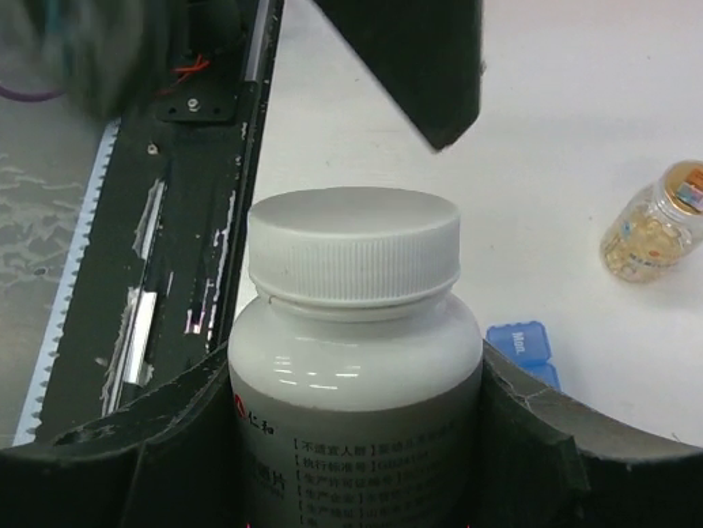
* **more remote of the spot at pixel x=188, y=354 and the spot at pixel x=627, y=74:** The spot at pixel x=627, y=74
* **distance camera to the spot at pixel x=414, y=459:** 9.0 cm
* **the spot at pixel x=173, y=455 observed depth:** 7.2 cm
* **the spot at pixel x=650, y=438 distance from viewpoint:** 7.0 cm
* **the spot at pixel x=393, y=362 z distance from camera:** 8.7 cm
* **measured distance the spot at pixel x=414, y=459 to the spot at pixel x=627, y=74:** 47.8 cm
